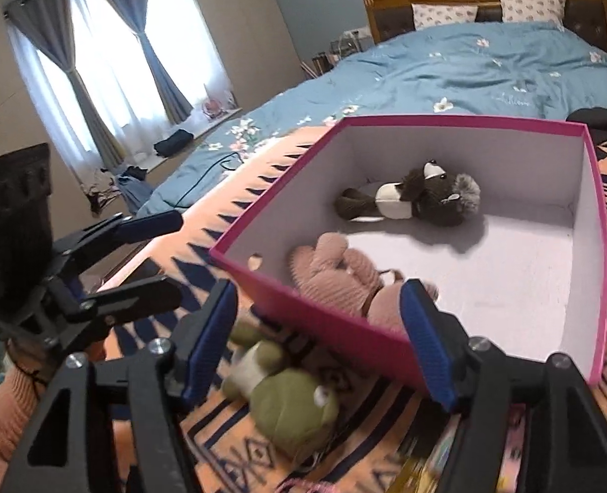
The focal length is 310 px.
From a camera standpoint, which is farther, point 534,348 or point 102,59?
point 102,59

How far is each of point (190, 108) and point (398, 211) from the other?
251.2 cm

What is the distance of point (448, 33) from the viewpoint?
1182 millimetres

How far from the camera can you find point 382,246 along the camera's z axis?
0.331 metres

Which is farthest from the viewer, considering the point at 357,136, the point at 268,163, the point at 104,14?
the point at 104,14

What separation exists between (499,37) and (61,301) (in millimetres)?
1726

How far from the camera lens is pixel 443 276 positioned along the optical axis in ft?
0.892

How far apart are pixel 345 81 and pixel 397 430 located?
1.410m

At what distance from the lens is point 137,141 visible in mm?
2164

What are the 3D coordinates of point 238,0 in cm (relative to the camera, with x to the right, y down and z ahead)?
(-59.9, -208.1, 195.1)

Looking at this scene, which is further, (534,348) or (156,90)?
(156,90)

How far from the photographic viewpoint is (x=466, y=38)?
109.3cm

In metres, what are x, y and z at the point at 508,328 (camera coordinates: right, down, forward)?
(0.168, 0.075, 0.207)

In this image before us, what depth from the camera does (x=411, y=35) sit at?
1376mm

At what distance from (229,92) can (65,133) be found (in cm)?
142.0

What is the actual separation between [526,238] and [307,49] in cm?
284.6

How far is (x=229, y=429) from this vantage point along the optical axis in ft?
0.799

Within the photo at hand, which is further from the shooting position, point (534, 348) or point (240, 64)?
point (240, 64)

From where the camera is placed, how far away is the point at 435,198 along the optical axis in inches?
10.99

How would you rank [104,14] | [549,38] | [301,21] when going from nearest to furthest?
[549,38]
[104,14]
[301,21]

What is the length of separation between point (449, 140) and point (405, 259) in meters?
0.139

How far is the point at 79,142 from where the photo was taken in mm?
1789

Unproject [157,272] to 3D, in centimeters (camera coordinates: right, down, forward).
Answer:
(-23.9, 4.8, 46.0)
